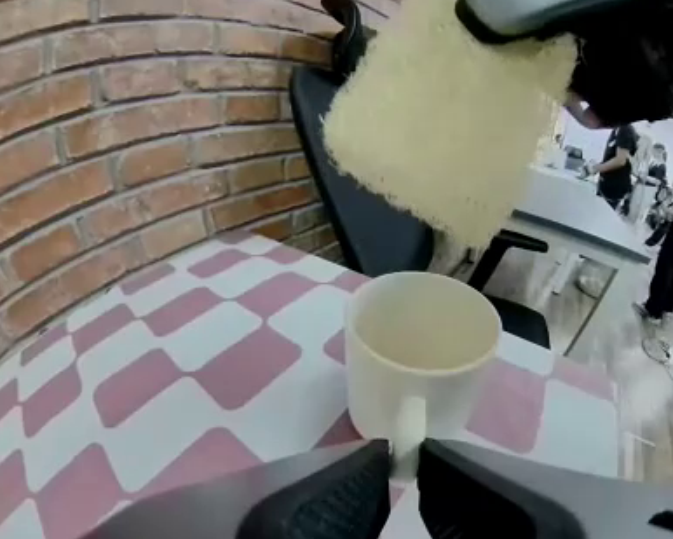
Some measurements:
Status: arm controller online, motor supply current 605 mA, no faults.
Which is further off, point (183, 468) or point (466, 224)?
=> point (183, 468)
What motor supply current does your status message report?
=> 605 mA
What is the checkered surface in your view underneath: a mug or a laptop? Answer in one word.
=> Mug
Camera-to-pale yellow sponge seen at (447, 105) range in inches?
=> 3.1
What's the z-distance of point (218, 187) from the camera in inches?
=> 18.7
Would point (443, 192) be more than 2 inches from the camera in this shot?
=> Yes
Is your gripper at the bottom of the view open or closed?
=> It is mostly closed, with its fingers around the mug's handle.
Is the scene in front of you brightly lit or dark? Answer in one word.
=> Bright
